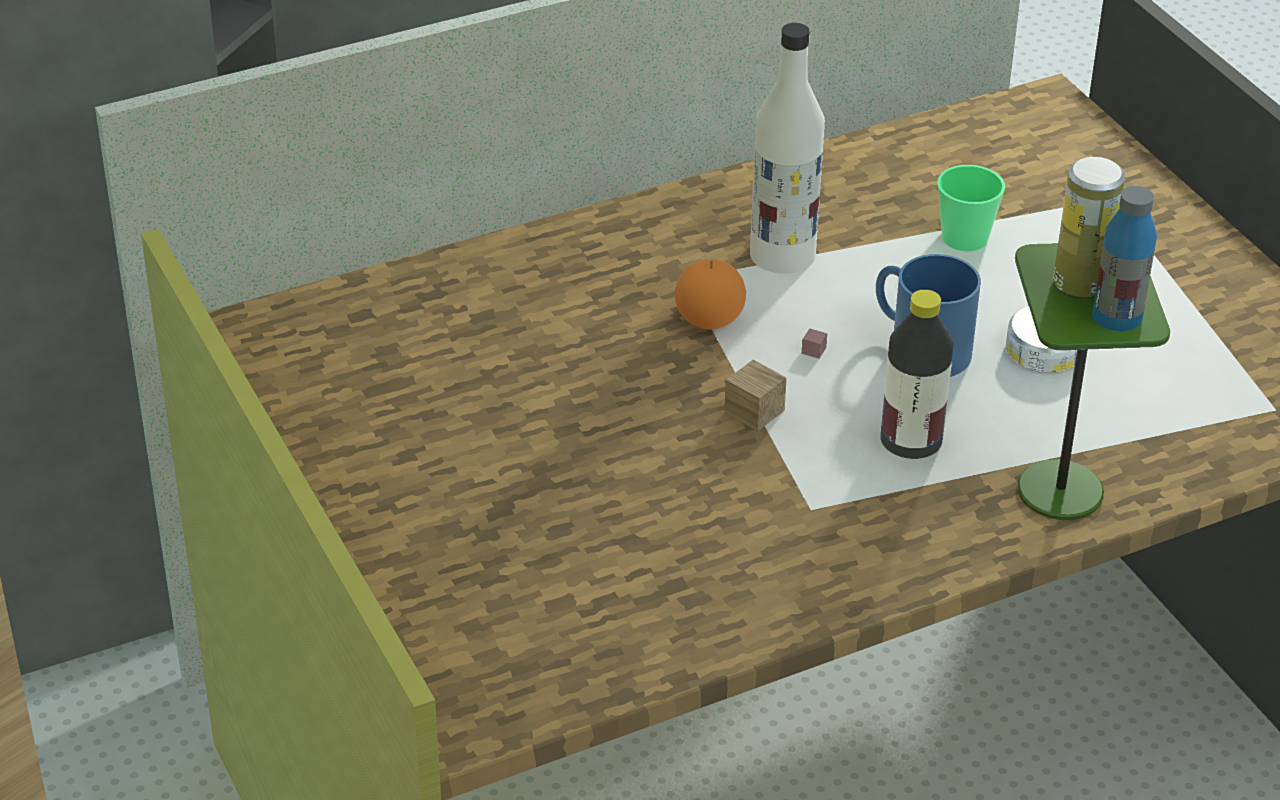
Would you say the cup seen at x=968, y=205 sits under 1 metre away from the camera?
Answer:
no
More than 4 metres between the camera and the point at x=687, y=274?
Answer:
no
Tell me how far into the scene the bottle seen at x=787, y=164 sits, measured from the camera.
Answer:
2.83 metres
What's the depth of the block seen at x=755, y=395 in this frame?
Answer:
2.69 metres
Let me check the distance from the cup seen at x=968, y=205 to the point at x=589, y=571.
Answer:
0.68 metres
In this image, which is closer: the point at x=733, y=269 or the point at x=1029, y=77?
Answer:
the point at x=733, y=269
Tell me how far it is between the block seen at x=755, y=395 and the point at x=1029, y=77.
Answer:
2.00 metres
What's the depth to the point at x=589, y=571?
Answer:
2.55 metres
